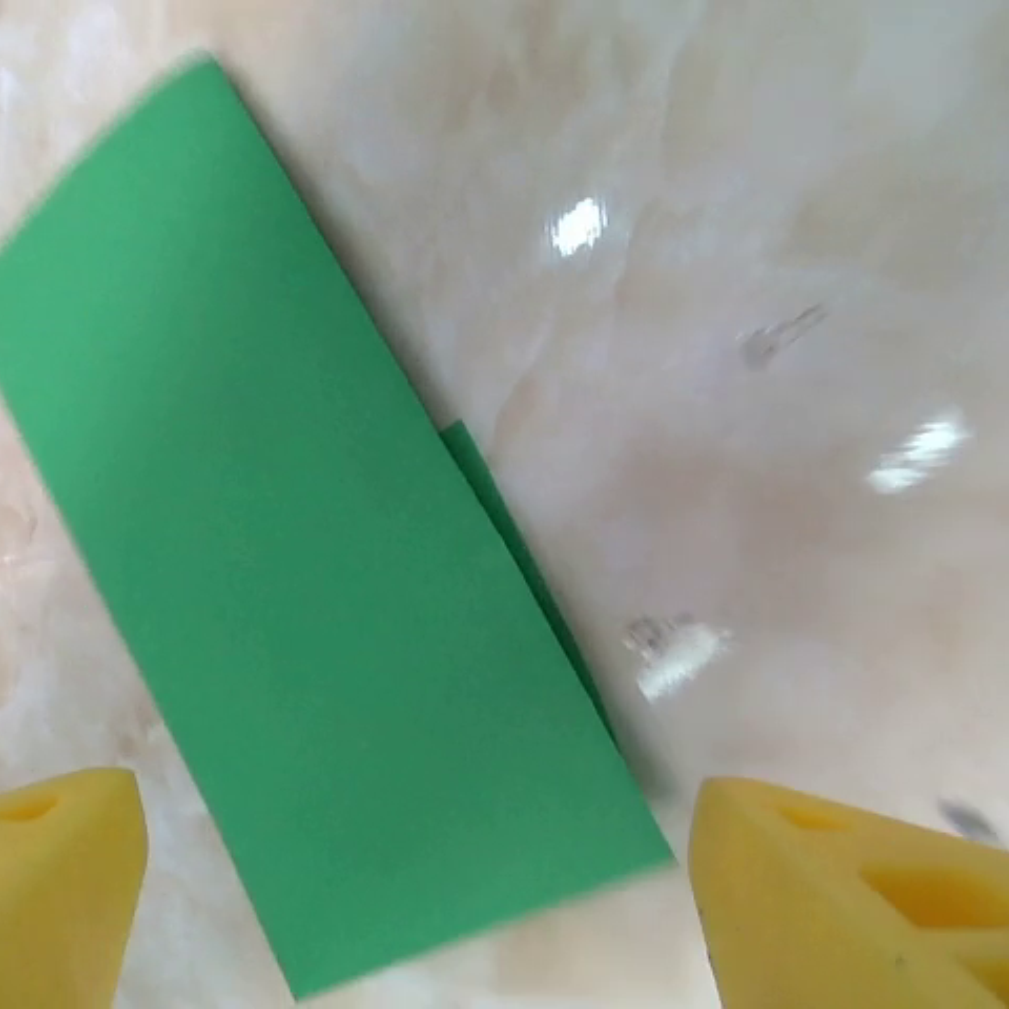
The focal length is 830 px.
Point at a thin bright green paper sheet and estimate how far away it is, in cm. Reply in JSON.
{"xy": [413, 778], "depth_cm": 17.4}
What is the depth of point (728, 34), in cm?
12.8
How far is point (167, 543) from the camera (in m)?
0.200
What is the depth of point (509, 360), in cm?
15.8
